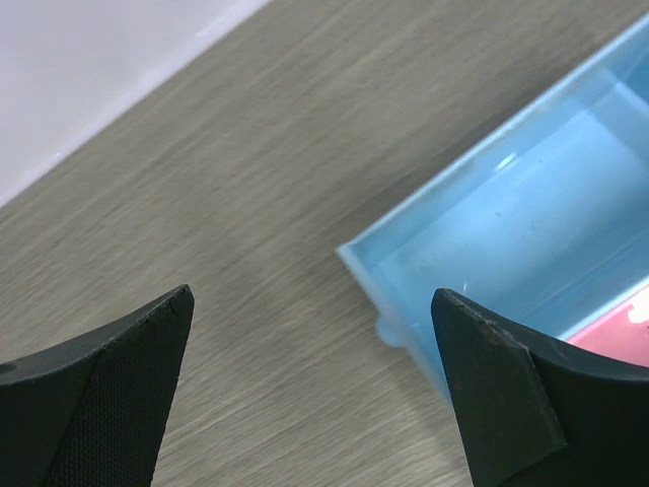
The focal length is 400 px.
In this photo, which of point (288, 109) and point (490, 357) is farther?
point (288, 109)

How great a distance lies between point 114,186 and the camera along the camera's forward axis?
0.897 ft

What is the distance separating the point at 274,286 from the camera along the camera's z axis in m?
0.240

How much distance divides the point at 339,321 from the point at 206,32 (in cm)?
20.5

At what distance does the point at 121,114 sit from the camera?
0.908 ft

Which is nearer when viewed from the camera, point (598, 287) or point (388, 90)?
point (598, 287)

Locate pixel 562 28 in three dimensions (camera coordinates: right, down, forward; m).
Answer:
(0.130, -0.118, 0.215)

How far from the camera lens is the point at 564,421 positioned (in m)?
0.072

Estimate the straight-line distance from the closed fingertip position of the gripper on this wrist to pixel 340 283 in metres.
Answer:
0.082

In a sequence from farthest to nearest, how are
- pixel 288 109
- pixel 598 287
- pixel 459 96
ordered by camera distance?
pixel 288 109 → pixel 459 96 → pixel 598 287

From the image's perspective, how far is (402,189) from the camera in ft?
0.746

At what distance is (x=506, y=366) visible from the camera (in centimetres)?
9.3

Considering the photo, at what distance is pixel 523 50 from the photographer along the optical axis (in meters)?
0.219

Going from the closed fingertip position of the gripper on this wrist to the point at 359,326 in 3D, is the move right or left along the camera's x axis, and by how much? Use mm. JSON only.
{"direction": "right", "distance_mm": 23}

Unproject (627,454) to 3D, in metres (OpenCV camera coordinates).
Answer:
(0.047, 0.032, 0.061)

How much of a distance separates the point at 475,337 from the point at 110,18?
0.800ft

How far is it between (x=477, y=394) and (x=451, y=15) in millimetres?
215

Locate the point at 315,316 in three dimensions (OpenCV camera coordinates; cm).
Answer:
(-0.6, 4.1, 23.2)

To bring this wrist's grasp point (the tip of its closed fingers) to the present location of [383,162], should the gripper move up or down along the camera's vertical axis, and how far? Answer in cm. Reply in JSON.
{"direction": "up", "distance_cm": 6.6}

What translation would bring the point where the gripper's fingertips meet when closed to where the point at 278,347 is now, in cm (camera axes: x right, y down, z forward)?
(-2.5, 4.2, 8.7)

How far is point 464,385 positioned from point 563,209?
0.135m

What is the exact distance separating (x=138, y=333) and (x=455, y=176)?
0.560 ft

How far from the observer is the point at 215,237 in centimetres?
25.2

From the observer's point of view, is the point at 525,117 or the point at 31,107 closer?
the point at 525,117

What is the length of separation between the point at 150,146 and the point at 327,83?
0.416 ft

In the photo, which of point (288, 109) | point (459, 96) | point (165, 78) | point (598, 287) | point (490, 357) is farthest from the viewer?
point (165, 78)

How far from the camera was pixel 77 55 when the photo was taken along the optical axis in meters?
0.225
